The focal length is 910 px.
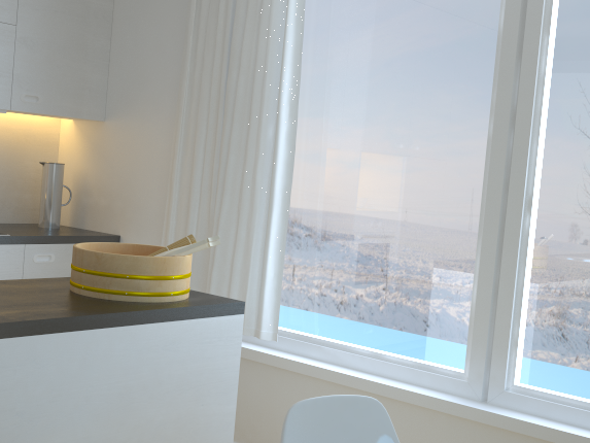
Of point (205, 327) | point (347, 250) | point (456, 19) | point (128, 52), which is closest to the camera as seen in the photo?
point (205, 327)

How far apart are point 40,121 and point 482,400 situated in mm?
2877

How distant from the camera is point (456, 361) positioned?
3.68 metres

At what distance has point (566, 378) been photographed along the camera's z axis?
3.41 meters

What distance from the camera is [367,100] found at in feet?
13.0

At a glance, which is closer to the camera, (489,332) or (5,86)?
(489,332)

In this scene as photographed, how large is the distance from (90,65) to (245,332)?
1725 mm

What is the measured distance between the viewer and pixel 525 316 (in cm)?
351

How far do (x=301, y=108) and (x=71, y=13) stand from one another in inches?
54.7

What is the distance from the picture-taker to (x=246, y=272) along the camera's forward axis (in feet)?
13.5

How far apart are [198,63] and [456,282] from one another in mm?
1653

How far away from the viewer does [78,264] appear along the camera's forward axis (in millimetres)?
2741

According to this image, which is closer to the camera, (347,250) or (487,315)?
(487,315)

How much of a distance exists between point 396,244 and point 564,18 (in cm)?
111

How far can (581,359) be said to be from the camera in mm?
3374

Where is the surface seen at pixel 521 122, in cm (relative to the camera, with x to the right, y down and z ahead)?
(85, -38, 349)

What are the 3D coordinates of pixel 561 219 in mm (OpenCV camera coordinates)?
(984, -6, 3423)

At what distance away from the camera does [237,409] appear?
4284 millimetres

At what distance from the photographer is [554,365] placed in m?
3.44

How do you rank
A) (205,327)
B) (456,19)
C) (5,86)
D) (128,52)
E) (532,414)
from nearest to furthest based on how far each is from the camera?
(205,327)
(532,414)
(456,19)
(5,86)
(128,52)

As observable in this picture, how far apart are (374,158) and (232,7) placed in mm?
1011

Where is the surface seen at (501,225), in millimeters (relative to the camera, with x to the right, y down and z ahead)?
(797, 14, 3562)

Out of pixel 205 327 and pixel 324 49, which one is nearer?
pixel 205 327
